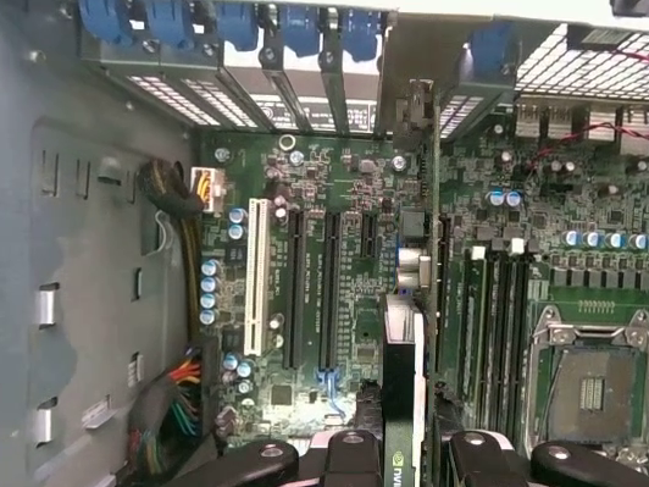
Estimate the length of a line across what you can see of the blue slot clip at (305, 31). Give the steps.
True size ≈ 1.2 cm
Edge pixels: (282, 31), (319, 31)
Size in pixels = 319 − 282 = 37 px
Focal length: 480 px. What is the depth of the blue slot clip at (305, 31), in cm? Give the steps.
Depth = focal length × true size ÷ size in pixels = 480 × 1.2 ÷ 37 = 15.6 cm
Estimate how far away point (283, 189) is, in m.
0.273
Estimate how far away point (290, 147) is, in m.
0.272
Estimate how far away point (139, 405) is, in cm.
21.1
